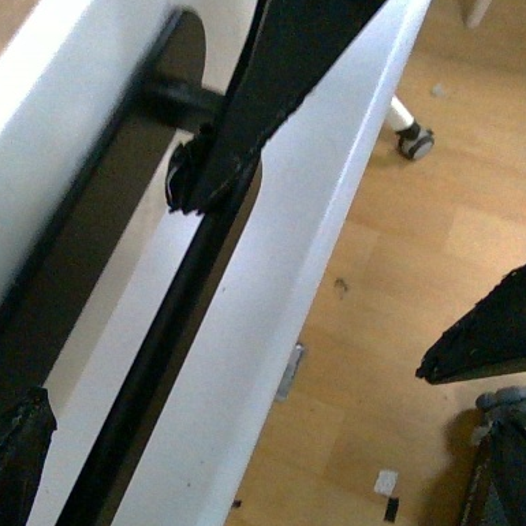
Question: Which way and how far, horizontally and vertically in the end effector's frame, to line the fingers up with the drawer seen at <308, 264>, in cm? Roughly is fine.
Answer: 4 centimetres right; 6 centimetres down

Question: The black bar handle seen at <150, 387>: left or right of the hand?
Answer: left

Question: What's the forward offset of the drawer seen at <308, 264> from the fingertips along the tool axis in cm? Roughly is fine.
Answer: 17 centimetres

